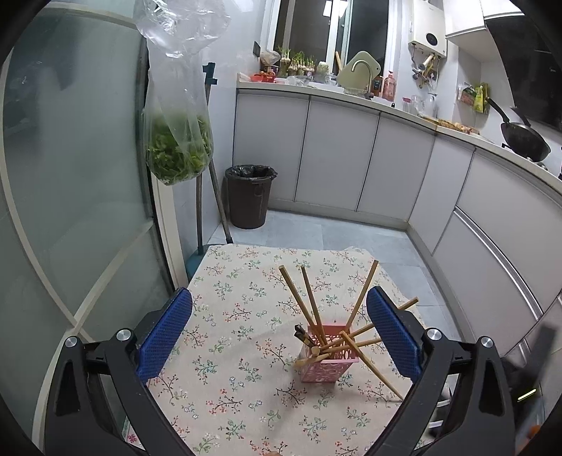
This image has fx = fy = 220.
> From the pink holder near (x=320, y=372), how far is the floral tablecloth near (x=245, y=338)?
The real-world distance between the pink holder near (x=320, y=372) and the floral tablecloth near (x=245, y=338) is approximately 0.160 m.
> From pixel (x=325, y=279), how far is pixel (x=229, y=122)?
The real-world distance between pixel (x=325, y=279) and pixel (x=229, y=122) is approximately 0.937 m.
> From pixel (x=249, y=360), how far is pixel (x=325, y=248)?
The real-world distance between pixel (x=249, y=360) and pixel (x=325, y=248) is approximately 0.851 m.
> From pixel (x=387, y=158), how far is pixel (x=156, y=304)?
The real-world distance between pixel (x=387, y=158) and pixel (x=156, y=304) is approximately 1.308 m.
> Could you check which is nearer to the camera, the pink holder near (x=320, y=372) or the floral tablecloth near (x=245, y=338)?
Checking the pink holder near (x=320, y=372) against the floral tablecloth near (x=245, y=338), the one with less depth is the pink holder.
